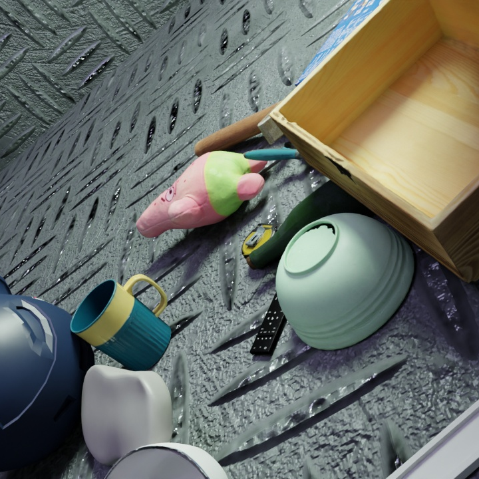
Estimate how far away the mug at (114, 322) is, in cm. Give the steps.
Endpoints: (87, 294), (166, 348)
Physical size ≈ 12.7 cm
Size in the image = √((166 - 87)² + (348 - 294)²) = 96 px
Focal length ≈ 610 px
Depth = focal length · physical size / size in the image = 610 · 12.7 / 96 = 80.7 cm
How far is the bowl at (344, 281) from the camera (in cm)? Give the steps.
Endpoints: (276, 279), (412, 279)
Physical size ≈ 13.8 cm
Size in the image = 412 - 276 = 136 px
Depth = focal length · physical size / size in the image = 610 · 13.8 / 136 = 61.9 cm
